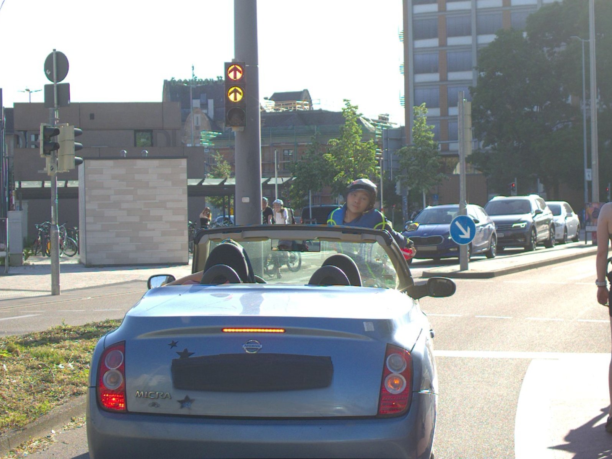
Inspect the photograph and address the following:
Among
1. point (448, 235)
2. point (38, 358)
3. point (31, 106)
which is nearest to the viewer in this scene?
point (38, 358)

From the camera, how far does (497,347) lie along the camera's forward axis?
14.2 metres

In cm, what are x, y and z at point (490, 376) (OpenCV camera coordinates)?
(166, 132, 1184)

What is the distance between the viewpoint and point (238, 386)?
593 cm

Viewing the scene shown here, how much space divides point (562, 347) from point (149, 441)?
914cm

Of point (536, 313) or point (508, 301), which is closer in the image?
point (536, 313)

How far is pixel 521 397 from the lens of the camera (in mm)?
10600

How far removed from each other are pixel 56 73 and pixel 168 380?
19619 mm

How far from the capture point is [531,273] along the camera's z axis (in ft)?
90.0

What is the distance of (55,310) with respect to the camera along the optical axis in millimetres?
20464

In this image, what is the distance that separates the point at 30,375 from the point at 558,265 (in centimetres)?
2115

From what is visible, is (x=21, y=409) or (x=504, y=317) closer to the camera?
(x=21, y=409)

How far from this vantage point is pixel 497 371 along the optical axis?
12160 mm

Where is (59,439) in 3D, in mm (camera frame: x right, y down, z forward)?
(-1608, 1360, 8526)

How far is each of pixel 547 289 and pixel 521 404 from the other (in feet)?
42.4

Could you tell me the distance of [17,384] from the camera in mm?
10002

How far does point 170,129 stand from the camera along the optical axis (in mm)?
72655

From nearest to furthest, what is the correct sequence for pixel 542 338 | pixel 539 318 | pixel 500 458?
1. pixel 500 458
2. pixel 542 338
3. pixel 539 318

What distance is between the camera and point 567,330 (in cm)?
1598

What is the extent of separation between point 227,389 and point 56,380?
4.86 m

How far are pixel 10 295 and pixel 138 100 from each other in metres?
48.8

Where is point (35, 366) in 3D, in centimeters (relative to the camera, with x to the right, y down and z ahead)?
(-228, 115, 1101)
